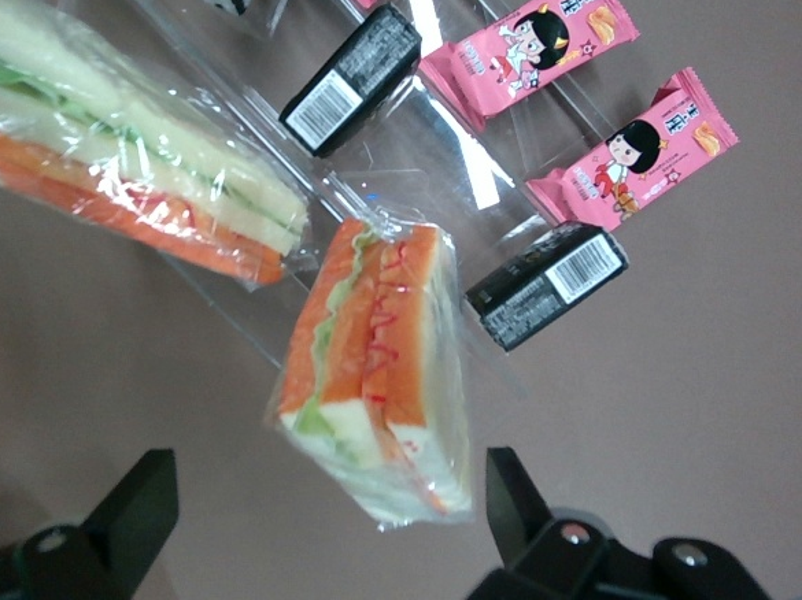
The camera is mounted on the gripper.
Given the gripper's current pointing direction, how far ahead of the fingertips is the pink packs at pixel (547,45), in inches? 6.9 inches
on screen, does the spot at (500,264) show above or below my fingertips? above
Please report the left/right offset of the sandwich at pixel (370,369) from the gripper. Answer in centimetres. 1.0 centimetres right
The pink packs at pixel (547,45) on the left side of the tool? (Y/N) N
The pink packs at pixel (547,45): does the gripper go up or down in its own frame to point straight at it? up
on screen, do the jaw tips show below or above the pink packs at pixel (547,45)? below
